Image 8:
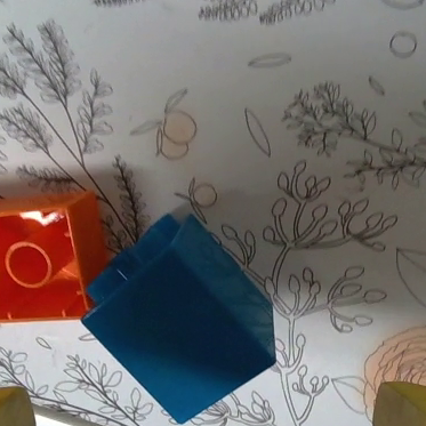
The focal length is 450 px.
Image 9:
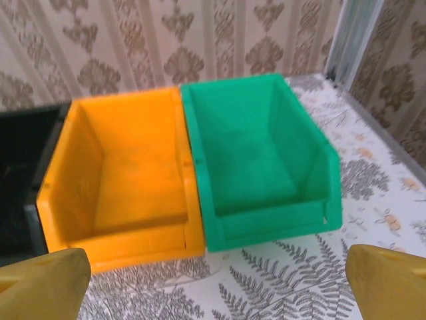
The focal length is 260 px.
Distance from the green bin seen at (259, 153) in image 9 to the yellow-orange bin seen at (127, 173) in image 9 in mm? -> Roughly 164 millimeters.
